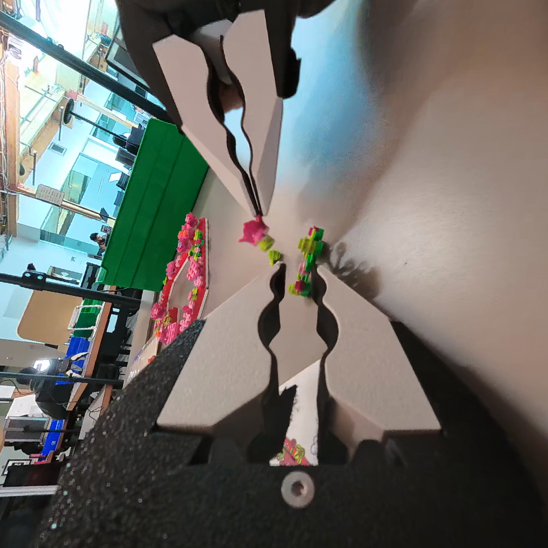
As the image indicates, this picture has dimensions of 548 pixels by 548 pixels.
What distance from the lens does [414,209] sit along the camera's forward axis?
126mm

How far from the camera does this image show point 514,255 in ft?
0.285

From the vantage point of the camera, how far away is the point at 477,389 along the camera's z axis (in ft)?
0.272

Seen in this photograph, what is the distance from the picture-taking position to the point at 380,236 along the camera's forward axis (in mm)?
138

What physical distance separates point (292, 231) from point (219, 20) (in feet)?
0.411

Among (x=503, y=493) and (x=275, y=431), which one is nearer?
(x=503, y=493)

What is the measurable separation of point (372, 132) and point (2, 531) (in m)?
3.125

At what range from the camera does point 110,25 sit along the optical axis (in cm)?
557.2

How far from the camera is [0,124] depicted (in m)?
5.507

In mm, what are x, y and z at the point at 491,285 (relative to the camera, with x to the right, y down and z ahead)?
(74, 4, 89)

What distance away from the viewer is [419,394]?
2.60 inches

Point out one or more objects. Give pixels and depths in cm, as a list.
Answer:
- flower [254,232]: 19.1 cm

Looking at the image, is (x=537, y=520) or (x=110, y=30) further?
(x=110, y=30)

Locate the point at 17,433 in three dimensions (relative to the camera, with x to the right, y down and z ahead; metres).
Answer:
(-2.377, 1.503, 2.715)

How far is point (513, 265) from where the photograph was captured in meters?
0.086

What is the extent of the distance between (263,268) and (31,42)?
61.71 inches

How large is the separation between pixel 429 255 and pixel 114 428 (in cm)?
12.0
